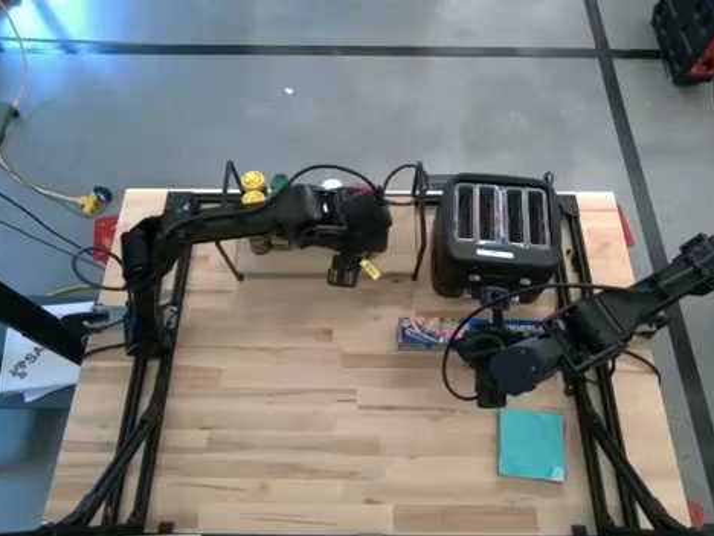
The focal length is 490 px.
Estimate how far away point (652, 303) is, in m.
0.61
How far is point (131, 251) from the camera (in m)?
0.70
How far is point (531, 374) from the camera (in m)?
0.59
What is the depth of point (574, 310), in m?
0.63
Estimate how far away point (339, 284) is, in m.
0.88
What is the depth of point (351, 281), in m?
0.87
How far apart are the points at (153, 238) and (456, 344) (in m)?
0.50
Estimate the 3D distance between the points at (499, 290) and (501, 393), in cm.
15.2
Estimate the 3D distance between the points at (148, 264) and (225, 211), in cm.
13.0
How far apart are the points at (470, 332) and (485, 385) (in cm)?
9.1
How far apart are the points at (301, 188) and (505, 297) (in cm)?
35.0
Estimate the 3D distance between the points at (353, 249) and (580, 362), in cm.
39.7
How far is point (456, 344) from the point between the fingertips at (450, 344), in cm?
1.5
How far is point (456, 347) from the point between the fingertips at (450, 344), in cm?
2.3
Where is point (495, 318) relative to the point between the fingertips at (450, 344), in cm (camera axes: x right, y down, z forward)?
5.6, -4.9, -6.5
